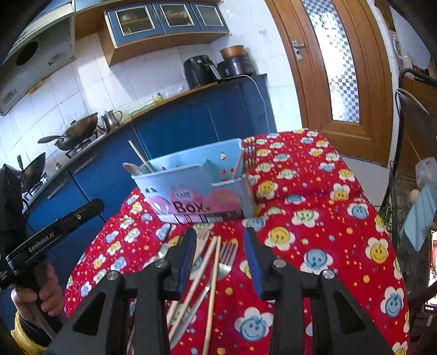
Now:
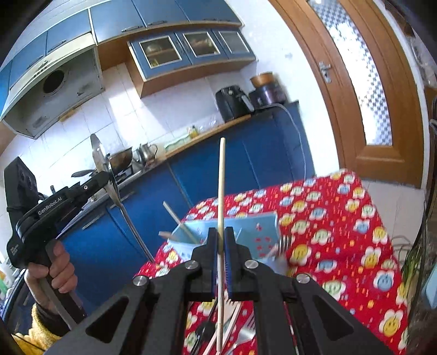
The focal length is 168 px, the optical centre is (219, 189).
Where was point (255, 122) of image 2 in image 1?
[221, 89]
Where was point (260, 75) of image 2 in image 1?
[231, 47]
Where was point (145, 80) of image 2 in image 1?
[116, 46]
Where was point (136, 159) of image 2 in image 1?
[101, 126]
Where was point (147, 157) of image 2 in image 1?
[111, 124]
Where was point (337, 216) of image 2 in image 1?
[301, 159]
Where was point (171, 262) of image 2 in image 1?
[135, 213]
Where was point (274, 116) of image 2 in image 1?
[241, 86]
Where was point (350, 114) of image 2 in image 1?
[318, 90]
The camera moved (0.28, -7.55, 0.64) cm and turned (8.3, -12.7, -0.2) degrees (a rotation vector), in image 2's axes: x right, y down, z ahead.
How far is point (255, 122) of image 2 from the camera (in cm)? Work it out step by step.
Match in image 1: (221, 89)
Lens distortion: too large to triangulate
Depth ≈ 104.3 cm
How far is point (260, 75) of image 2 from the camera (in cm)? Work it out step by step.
Match in image 1: (231, 47)
Lens distortion: too large to triangulate
Depth ≈ 115.6 cm
